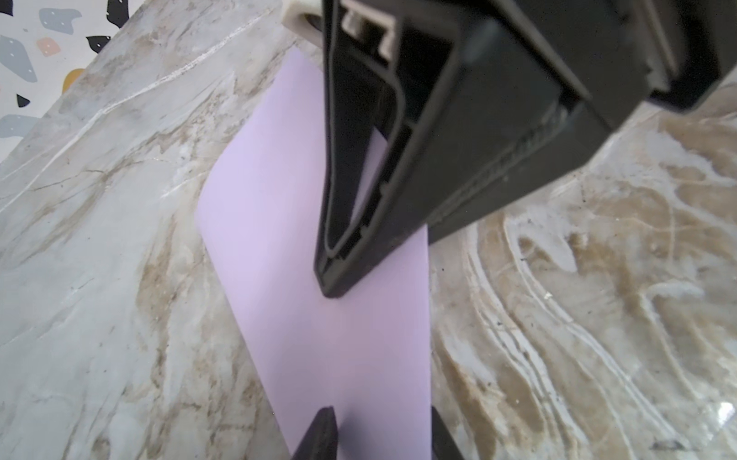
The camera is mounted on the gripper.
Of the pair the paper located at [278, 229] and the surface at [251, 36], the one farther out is the surface at [251, 36].
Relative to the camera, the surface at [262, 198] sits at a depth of 15.1 cm.
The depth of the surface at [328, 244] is 9.8 cm.
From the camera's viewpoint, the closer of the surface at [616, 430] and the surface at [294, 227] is the surface at [616, 430].
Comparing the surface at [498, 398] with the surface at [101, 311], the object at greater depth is the surface at [101, 311].
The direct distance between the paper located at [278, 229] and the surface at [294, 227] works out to 0.8 cm.
